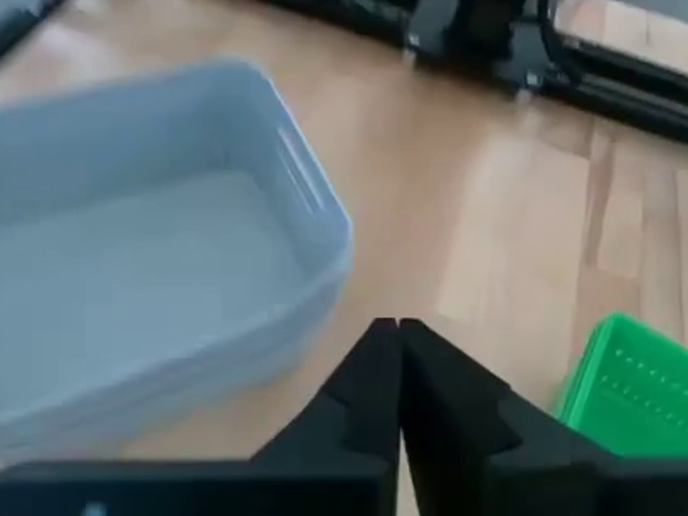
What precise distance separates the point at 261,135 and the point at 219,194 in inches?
2.40

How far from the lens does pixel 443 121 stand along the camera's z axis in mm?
454

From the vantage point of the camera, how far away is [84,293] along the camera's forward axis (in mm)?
314

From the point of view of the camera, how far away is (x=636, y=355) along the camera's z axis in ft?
0.989

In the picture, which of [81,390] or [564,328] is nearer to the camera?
[81,390]

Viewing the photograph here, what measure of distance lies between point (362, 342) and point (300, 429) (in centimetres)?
3.0

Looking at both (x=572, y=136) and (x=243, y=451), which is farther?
(x=572, y=136)

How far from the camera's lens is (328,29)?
0.500 m

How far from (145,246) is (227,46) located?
0.228 metres

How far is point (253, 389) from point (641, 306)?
276 mm

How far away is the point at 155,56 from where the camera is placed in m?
0.454

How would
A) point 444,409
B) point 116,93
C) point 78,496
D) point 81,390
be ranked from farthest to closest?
point 116,93 > point 81,390 > point 444,409 > point 78,496

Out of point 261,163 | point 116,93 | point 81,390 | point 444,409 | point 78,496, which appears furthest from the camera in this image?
point 261,163

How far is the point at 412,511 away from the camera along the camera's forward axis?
286 millimetres

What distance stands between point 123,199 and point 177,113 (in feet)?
0.234

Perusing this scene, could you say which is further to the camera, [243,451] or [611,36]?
[611,36]

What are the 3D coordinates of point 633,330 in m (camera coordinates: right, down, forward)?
(0.159, 0.040, 0.292)

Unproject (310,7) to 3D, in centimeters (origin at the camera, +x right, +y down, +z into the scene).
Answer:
(-3.1, -23.0, 49.1)

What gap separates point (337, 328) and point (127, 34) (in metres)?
0.325

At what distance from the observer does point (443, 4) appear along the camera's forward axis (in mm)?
491

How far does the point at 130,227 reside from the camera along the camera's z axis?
1.090 ft

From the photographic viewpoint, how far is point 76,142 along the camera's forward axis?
28.3 centimetres

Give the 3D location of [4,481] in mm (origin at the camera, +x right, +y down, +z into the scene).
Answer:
(-21, 14, 33)
